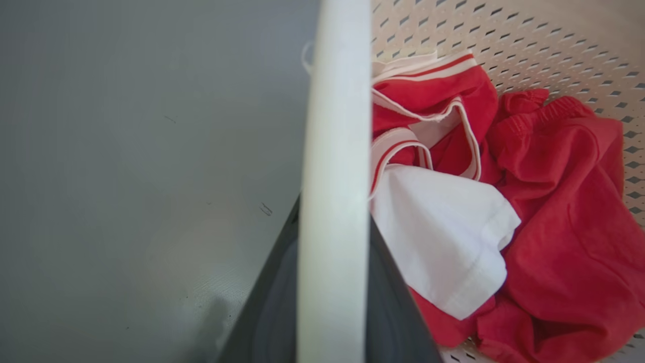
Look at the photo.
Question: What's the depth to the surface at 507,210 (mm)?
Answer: 129

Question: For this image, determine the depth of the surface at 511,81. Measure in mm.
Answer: 161

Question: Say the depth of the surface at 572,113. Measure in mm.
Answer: 146

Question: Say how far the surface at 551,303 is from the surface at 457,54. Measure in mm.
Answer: 146

